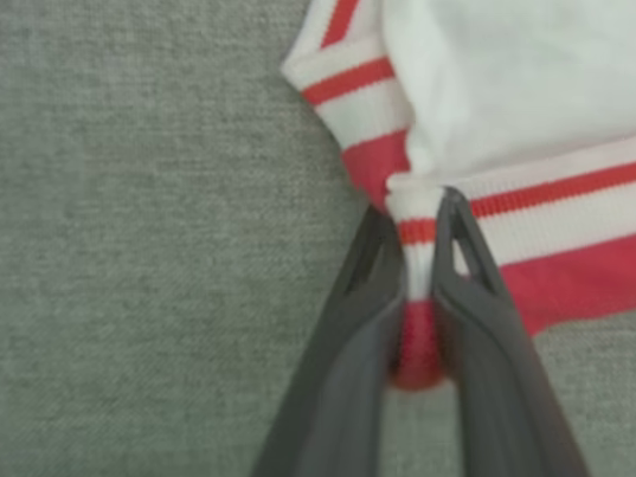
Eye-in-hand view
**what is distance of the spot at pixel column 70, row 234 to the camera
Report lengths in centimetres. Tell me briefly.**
The distance between the lens and the spot at pixel column 70, row 234 is 10.2 cm.

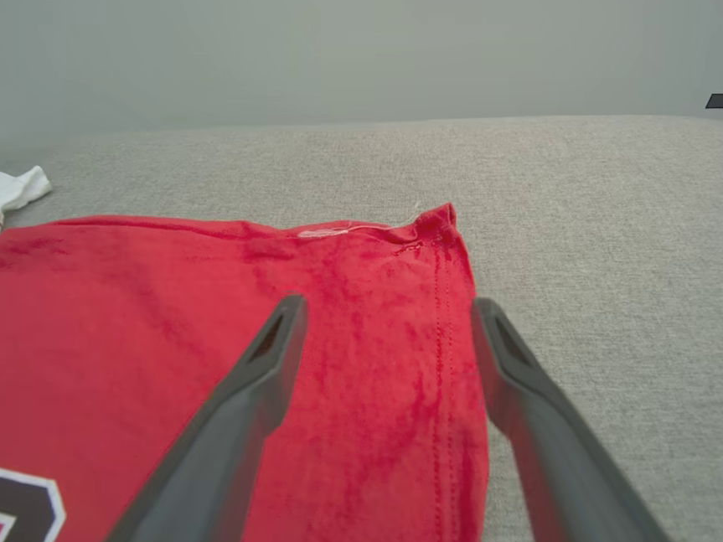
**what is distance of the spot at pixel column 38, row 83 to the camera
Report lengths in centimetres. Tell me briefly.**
The distance between the lens and the spot at pixel column 38, row 83 is 59.6 cm.

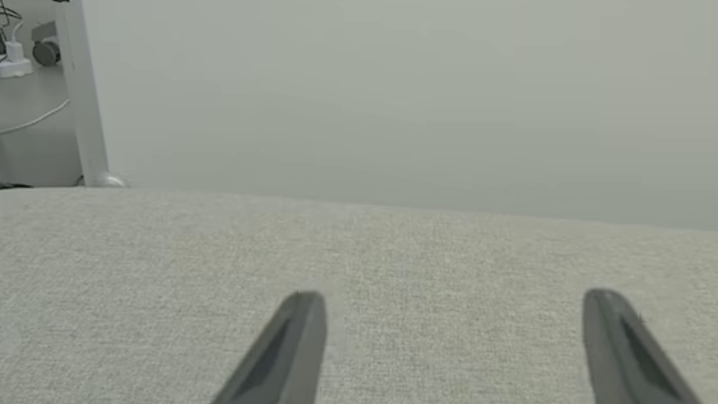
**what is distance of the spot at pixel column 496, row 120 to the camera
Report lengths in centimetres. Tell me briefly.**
The distance between the lens and the spot at pixel column 496, row 120 is 66.5 cm.

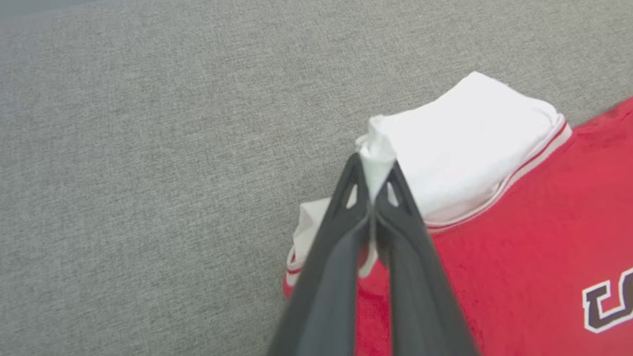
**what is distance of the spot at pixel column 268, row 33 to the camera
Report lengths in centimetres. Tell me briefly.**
The distance between the lens and the spot at pixel column 268, row 33 is 23.3 cm.

